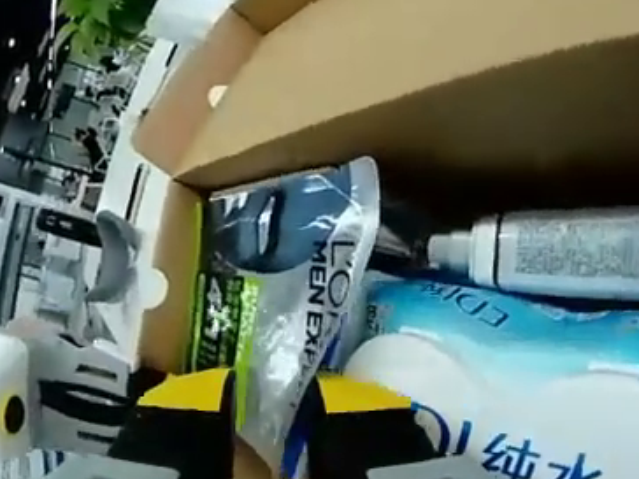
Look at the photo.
Is it more than 49 mm from the camera to the spot at x=387, y=127? Reply YES or NO.
YES

How far into the scene is the spot at x=236, y=234, counting from the camera? Report lengths in millimetres.
188 mm

Could you tell me how far apart the spot at x=30, y=18 and the spot at x=236, y=234 really are? Report lengths in millimetres.
5283 mm

how far away is the spot at x=114, y=358 from the camera in this shot
Report lengths in millimetres.
188 mm

Can you measure the spot at x=113, y=246 to the spot at x=387, y=127? Report lengths in millimetres.
640 mm

Give the depth of the spot at x=113, y=246 relative to the camera. Report lengths in millimetres.
607 mm

Which is the more faraway one, the spot at x=30, y=18 or the spot at x=495, y=71?
the spot at x=30, y=18

Estimate the distance from the camera to the spot at x=457, y=269. Report lengths in millimetres.
137 mm

